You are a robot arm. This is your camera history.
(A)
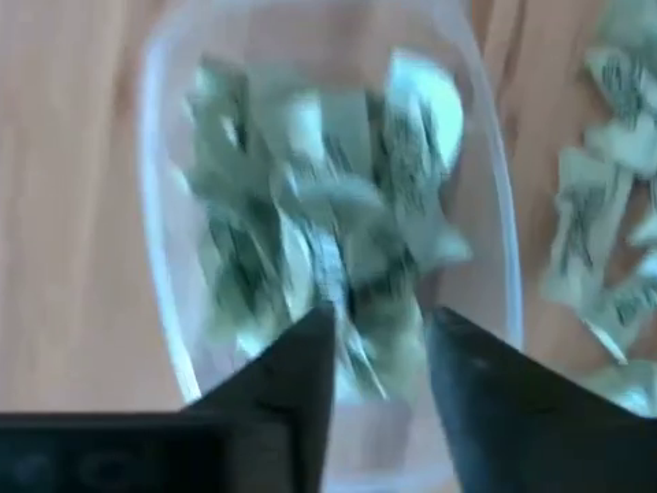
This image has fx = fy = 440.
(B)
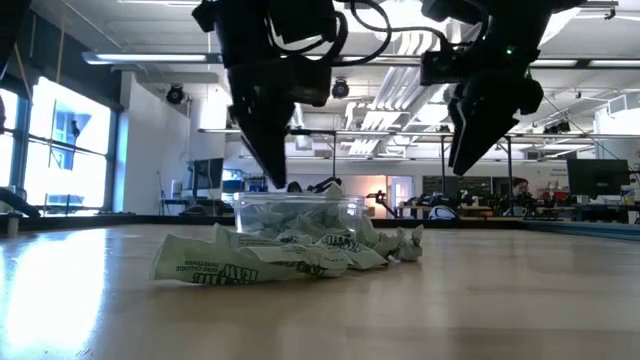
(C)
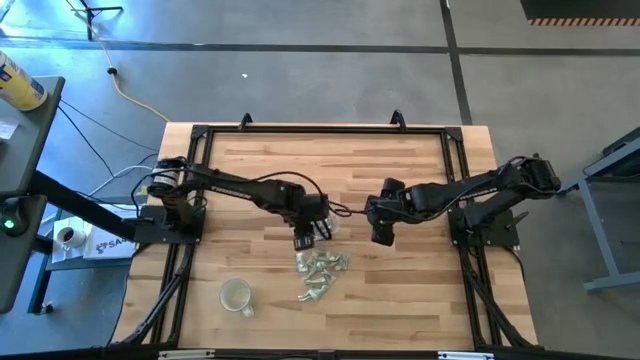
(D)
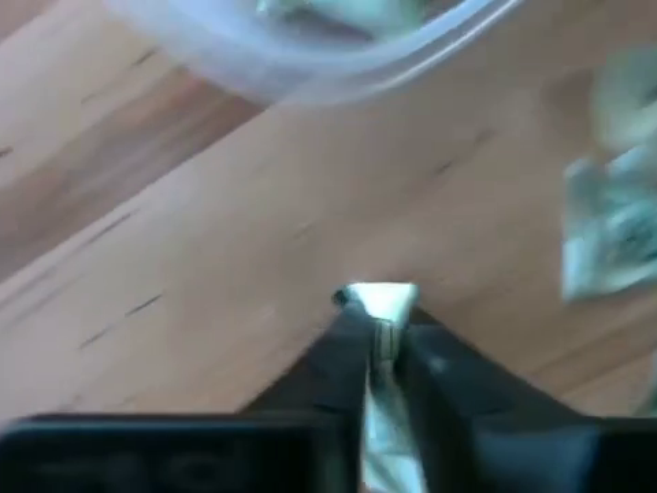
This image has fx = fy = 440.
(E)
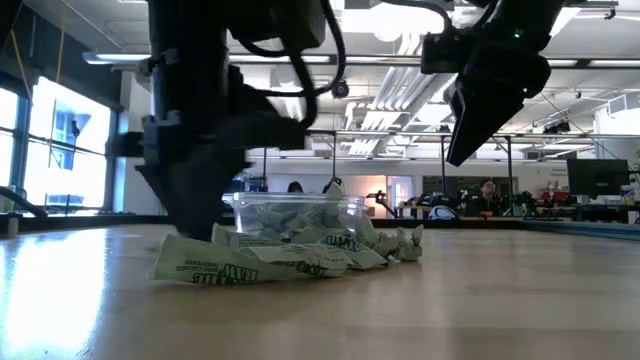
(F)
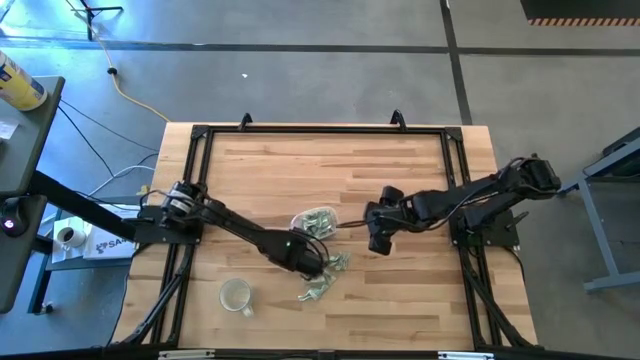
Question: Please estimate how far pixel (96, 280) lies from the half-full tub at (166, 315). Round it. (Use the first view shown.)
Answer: 3 cm

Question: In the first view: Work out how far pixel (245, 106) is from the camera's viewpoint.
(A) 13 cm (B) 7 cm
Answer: (A) 13 cm

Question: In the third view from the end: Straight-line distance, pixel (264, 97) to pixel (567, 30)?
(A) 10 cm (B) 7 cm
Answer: (B) 7 cm

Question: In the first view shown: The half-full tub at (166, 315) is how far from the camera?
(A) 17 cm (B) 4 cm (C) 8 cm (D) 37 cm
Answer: (A) 17 cm

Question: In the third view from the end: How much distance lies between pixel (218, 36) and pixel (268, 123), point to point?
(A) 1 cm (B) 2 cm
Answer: (B) 2 cm

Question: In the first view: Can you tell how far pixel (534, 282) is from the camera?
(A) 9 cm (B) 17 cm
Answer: (B) 17 cm

